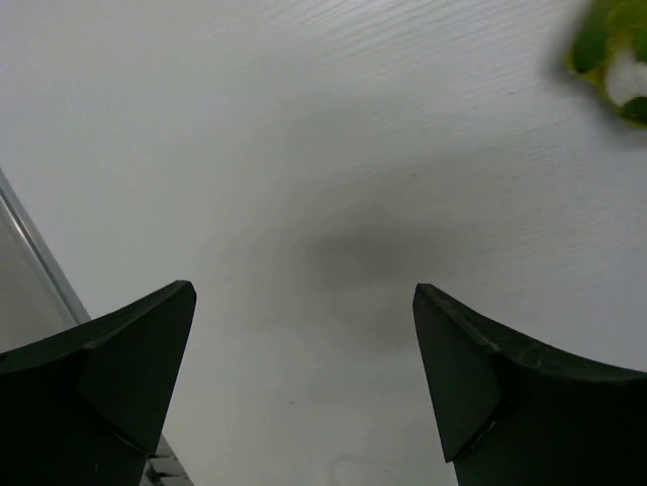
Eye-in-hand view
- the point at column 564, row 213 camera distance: 23 centimeters.
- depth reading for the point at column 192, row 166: 27 centimeters.
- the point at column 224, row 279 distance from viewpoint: 30 centimeters.
